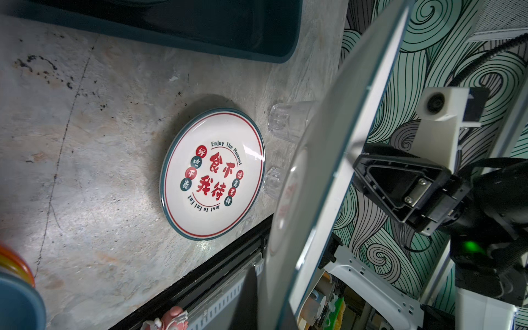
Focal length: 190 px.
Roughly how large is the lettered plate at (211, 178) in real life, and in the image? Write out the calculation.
Real size ~ 19.1 cm
Opposite edges: (181, 234), (242, 113)
Size in pixels = sqrt((242 - 181)**2 + (234 - 113)**2) = 136 px
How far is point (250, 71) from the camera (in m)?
0.31
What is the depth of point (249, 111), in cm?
33.6
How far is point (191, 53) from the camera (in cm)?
23.3
